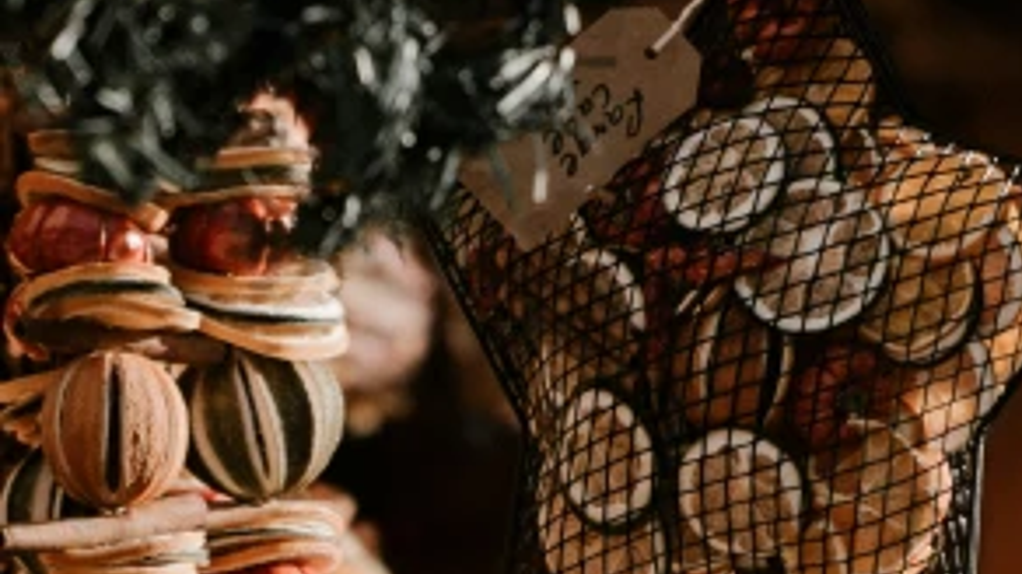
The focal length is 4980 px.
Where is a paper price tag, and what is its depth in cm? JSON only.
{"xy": [593, 124], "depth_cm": 161.5}
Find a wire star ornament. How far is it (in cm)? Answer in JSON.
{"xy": [768, 355], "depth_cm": 161.0}
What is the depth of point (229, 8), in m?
1.37
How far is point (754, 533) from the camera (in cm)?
160.4
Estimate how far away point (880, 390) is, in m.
1.60
